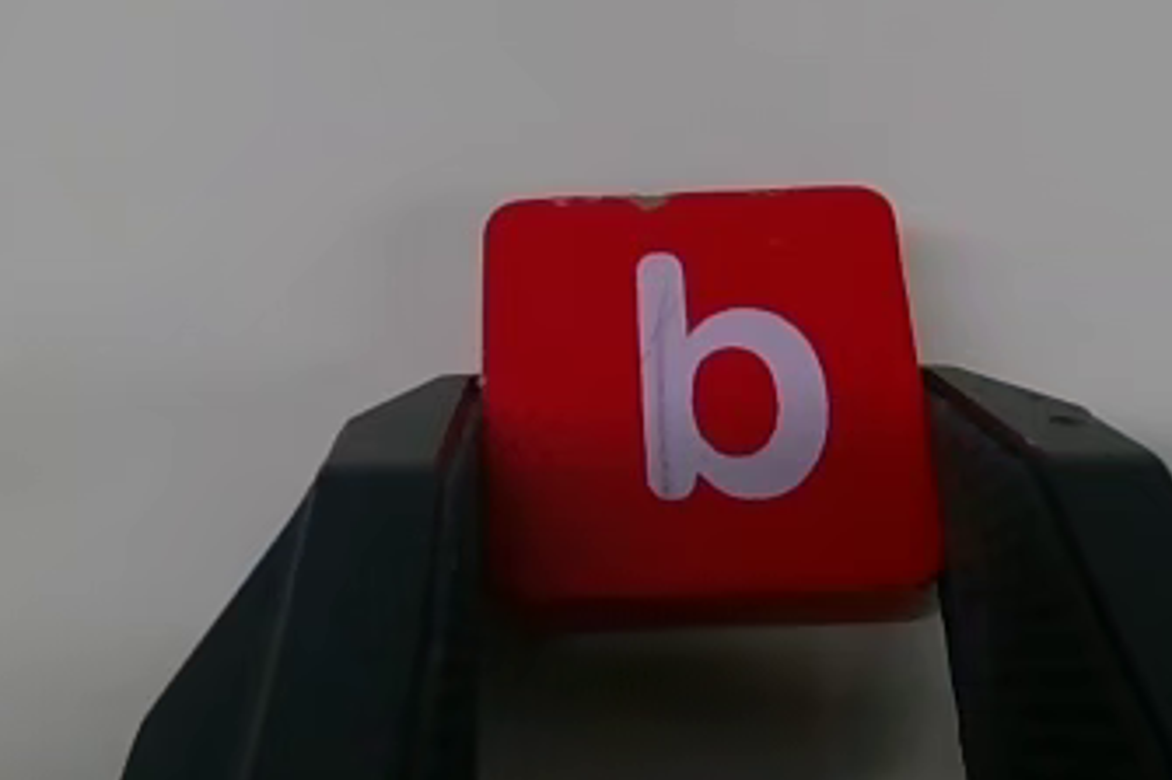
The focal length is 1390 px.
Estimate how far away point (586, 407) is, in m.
0.094
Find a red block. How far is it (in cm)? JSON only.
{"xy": [701, 386], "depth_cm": 9.4}
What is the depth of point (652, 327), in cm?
9.6
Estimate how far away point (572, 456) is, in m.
0.092
